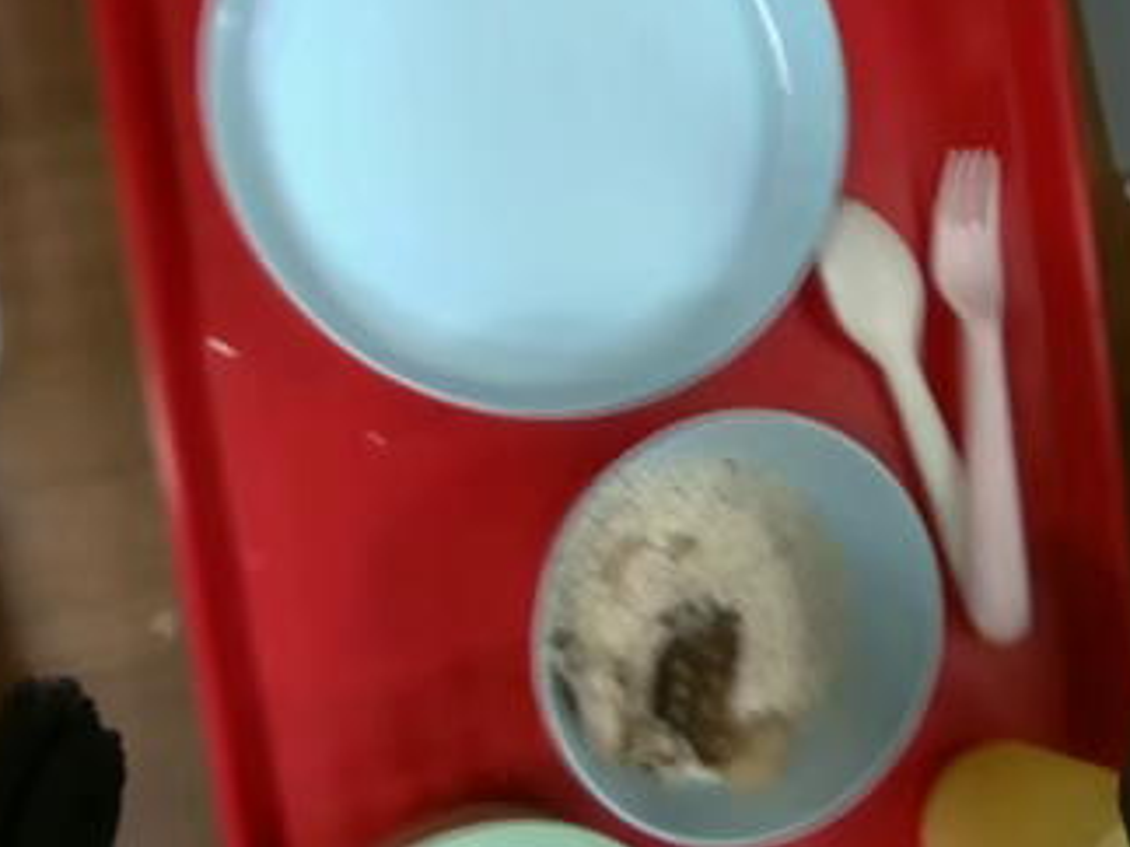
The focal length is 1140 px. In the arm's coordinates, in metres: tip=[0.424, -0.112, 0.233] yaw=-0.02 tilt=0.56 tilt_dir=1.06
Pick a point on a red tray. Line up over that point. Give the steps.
Red tray: at (365, 505)
Spot straight below the gripper: (379, 476)
Offset right in the image: about -0.004 m
Offset up in the image: about -0.008 m
Image right, in the arm's axes = (cos(yaw), sin(yaw)) = (cos(-0.02), sin(-0.02)) = (1.000, -0.020)
Image up, in the arm's axes = (-sin(yaw), cos(yaw)) = (0.020, 1.000)
Move = offset right * image right + offset up * image up = -0.004 * (1.000, -0.020) + (-0.008) * (0.020, 1.000) = (-0.004, -0.008) m
Goal = tip + move = (0.424, -0.112) + (-0.004, -0.008) = (0.420, -0.120) m
Length of the move = sqrt((-0.004)^2 + (-0.008)^2) = 0.009 m
Lined up before moving (within 0.02 m)? 0.009 < 0.02, so yes
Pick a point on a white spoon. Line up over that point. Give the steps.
White spoon: at (872, 274)
Spot straight below the gripper: (379, 476)
Offset right in the image: about 0.154 m
Offset up in the image: about 0.062 m
Image right, in the arm's axes = (cos(yaw), sin(yaw)) = (cos(-0.02), sin(-0.02)) = (1.000, -0.020)
Image up, in the arm's axes = (-sin(yaw), cos(yaw)) = (0.020, 1.000)
Move = offset right * image right + offset up * image up = 0.154 * (1.000, -0.020) + 0.062 * (0.020, 1.000) = (0.155, 0.059) m
Goal = tip + move = (0.424, -0.112) + (0.155, 0.059) = (0.579, -0.053) m
Length of the move = sqrt(0.155^2 + 0.059^2) = 0.166 m
Lined up before moving (within 0.02 m)? 0.166 >= 0.02, so no
